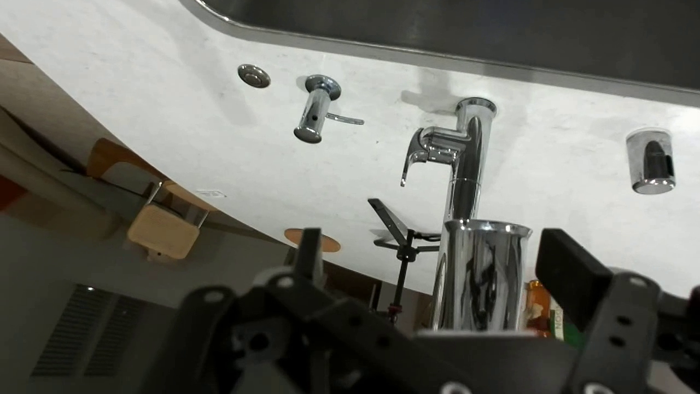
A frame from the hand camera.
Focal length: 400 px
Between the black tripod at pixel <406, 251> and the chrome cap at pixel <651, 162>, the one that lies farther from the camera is the black tripod.
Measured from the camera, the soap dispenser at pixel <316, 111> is 20 inches away.
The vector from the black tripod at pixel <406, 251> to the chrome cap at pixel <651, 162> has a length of 24 inches.
